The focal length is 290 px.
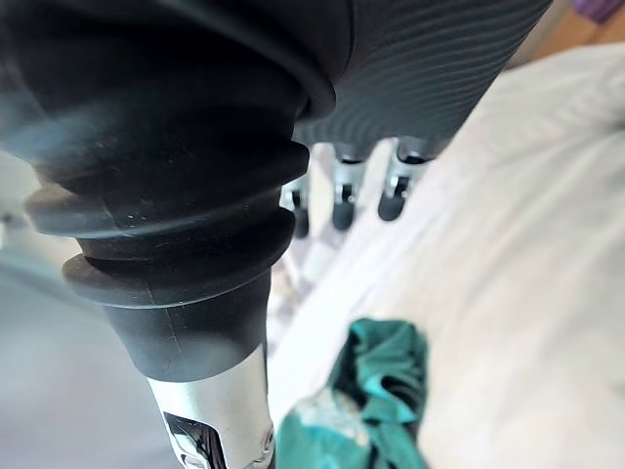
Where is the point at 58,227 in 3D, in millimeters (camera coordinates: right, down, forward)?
(-46, -4, 55)

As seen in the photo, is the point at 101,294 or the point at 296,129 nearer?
the point at 101,294

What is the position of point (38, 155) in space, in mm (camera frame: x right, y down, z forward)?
(-45, -16, 50)

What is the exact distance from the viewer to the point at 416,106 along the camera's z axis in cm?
8.9

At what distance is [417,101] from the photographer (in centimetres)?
8.7

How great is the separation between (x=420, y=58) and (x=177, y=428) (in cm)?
12.1

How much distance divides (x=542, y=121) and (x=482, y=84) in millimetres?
278

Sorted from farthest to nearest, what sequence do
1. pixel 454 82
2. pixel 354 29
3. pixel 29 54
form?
pixel 454 82 → pixel 354 29 → pixel 29 54

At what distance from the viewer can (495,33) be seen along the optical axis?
0.069m

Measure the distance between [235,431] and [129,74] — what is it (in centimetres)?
9.6

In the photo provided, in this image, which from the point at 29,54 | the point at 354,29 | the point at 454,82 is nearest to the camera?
the point at 29,54

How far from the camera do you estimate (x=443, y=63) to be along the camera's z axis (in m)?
0.076

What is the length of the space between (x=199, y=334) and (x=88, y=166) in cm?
4.2

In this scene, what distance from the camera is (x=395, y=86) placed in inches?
3.20

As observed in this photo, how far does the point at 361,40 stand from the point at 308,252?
0.770 metres

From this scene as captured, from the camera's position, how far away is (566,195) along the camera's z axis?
0.225 metres

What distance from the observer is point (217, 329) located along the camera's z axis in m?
0.072

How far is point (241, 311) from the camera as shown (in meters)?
0.073

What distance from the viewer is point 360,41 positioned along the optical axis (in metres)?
0.066

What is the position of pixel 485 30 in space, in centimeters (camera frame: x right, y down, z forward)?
(4.2, -5.0, 6.8)

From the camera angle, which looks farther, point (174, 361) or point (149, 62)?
point (174, 361)

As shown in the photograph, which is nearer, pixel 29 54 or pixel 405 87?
pixel 29 54
